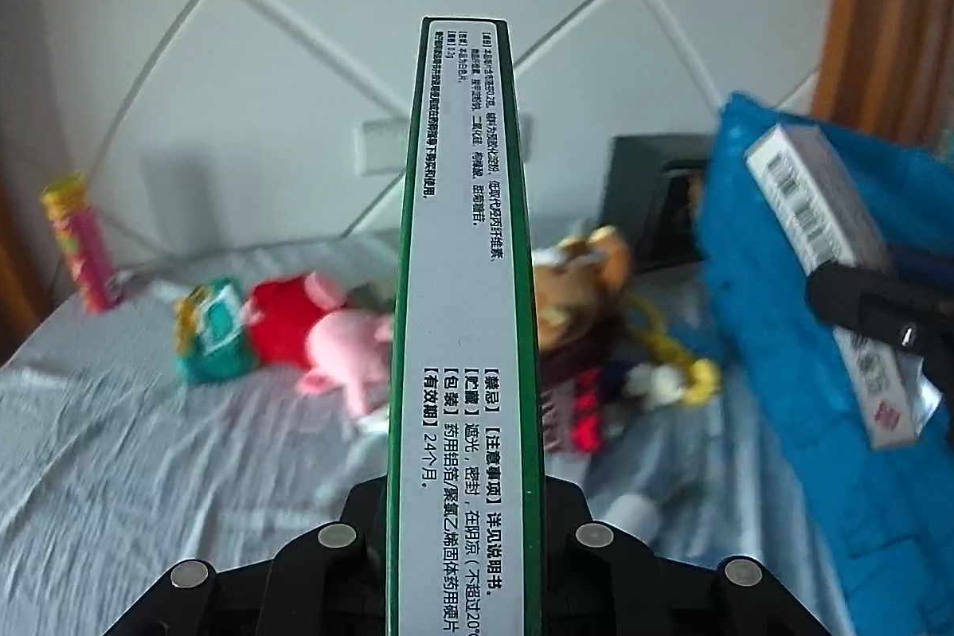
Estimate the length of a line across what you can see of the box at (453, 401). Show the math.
Physical span ~ 2.3 cm
Opposite edges: (392, 402), (537, 400)
Span in the image = sqrt((537 - 392)**2 + (402 - 400)**2) = 145 px
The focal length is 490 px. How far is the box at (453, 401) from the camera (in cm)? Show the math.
Distance = focal length * physical span / span in the image = 490 * 2.3 / 145 = 7.8 cm
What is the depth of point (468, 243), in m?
0.09
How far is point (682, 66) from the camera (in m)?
0.71
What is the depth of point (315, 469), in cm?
43.1
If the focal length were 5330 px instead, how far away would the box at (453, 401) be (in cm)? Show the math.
Distance = focal length * physical span / span in the image = 5330 * 2.3 / 145 = 84.5 cm
